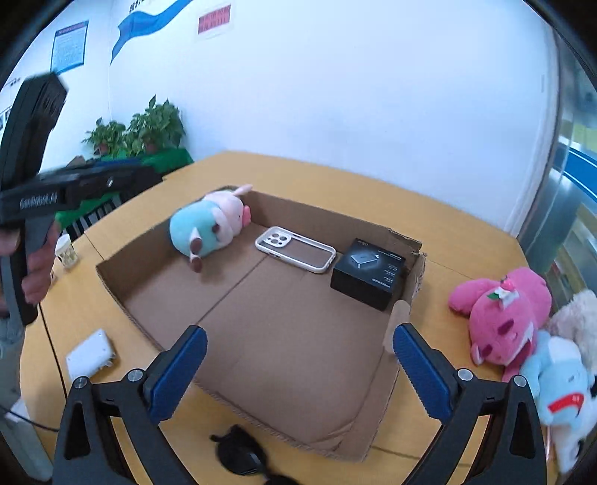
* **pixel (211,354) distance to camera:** 28.4 cm.
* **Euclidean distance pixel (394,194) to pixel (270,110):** 61.5 cm.
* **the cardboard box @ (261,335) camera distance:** 31.3 cm.
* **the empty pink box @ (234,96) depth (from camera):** Empty pink box not found.
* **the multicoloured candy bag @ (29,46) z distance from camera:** Not in frame.
